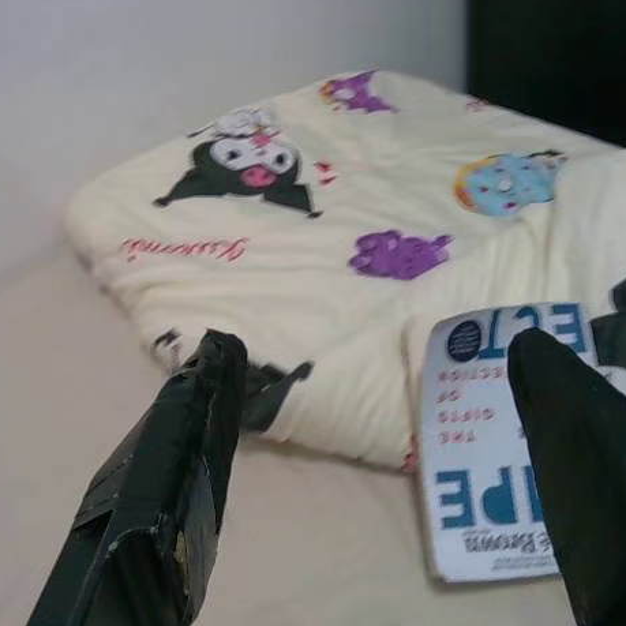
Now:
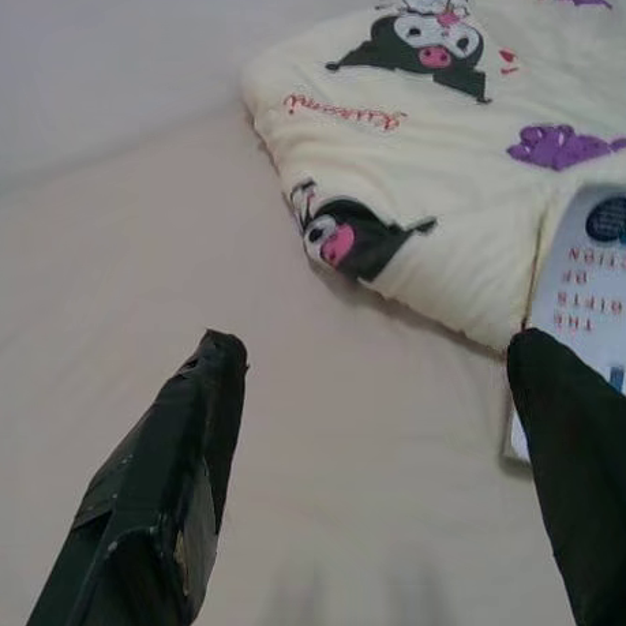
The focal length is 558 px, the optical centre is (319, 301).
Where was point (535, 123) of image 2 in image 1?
[366, 231]
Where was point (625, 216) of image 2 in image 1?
[475, 334]
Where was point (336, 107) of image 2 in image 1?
[176, 244]
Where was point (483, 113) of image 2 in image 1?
[317, 228]
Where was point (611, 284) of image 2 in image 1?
[478, 395]
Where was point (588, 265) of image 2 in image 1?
[456, 383]
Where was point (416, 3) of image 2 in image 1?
[228, 126]
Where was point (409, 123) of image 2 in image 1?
[252, 249]
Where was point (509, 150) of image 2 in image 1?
[351, 262]
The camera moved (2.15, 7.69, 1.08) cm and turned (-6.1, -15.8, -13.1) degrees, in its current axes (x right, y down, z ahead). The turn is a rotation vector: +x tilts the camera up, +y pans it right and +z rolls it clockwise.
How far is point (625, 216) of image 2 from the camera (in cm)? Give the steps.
Match in image 1: (475, 334)
Lens distortion: small
With the camera's turn undone = (475, 334) rotated by (6.1, 15.8, 13.1) degrees = (651, 333)
Disparity in y = 333 - 216 = 117 px
Pixels from centre = 333 - 301 = 32 px
Depth = (focal length * move down - pixels from centre * move ahead) / disparity = (558 * 7.69 - 32 * 1.08) / 117 = (4291.02 - 34.56) / 117 = 4256.46 / 117 = 36.4 cm
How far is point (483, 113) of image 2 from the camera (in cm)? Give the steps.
Match in image 1: (317, 228)
Lens distortion: small
With the camera's turn undone = (317, 228) rotated by (6.1, 15.8, 13.1) degrees = (500, 182)
Disparity in y = 182 - 113 = 69 px
Pixels from centre = 182 - 301 = -119 px
Depth = (focal length * move down - pixels from centre * move ahead) / disparity = (558 * 7.69 - (-119) * 1.08) / 69 = (4291.02 - (-128.52)) / 69 = 4419.54 / 69 = 64.1 cm
